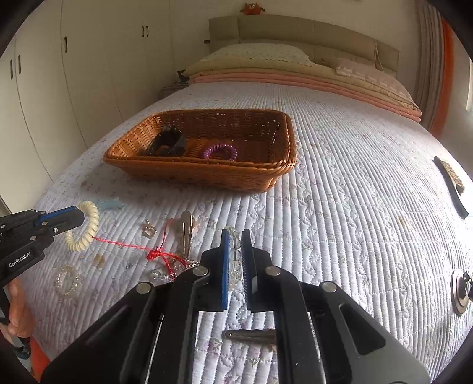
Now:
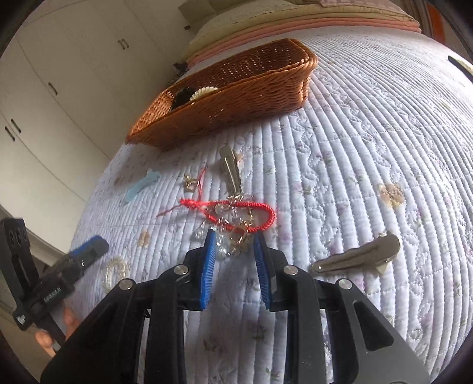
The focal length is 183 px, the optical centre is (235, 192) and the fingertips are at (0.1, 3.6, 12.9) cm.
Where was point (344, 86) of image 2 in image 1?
[313, 180]
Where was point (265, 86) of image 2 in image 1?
[239, 175]
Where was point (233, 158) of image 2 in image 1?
[190, 225]
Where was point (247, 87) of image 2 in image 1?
[222, 171]
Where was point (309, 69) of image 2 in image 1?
[284, 172]
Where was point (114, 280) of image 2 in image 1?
[66, 284]
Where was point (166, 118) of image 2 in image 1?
[146, 162]
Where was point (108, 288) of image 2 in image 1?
[58, 288]
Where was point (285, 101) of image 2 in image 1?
[252, 186]
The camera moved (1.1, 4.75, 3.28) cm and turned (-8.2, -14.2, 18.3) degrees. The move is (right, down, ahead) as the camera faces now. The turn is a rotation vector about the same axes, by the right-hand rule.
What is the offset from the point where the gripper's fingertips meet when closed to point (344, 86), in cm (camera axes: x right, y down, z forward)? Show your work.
Same point in image 1: (313, 180)
Lens distortion: too large to triangulate
Depth ≈ 18.8 cm
Right of the camera ≈ 15.1 cm
Down from the camera ≈ -14.7 cm
Offset = (right, down, depth) - fingertips = (15.1, -14.7, 18.8) - (0.1, 3.6, 12.9) = (15.0, -18.3, 5.9) cm
Between the fingers? no
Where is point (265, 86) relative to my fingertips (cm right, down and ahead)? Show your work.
Same point in image 1: (239, 175)
Lens distortion: too large to triangulate
Depth ≈ 15.2 cm
Right of the camera ≈ 2.8 cm
Down from the camera ≈ -10.1 cm
Offset = (right, down, depth) - fingertips = (2.8, -10.1, 15.2) - (0.1, 3.6, 12.9) = (2.7, -13.7, 2.3) cm
Between the fingers? no
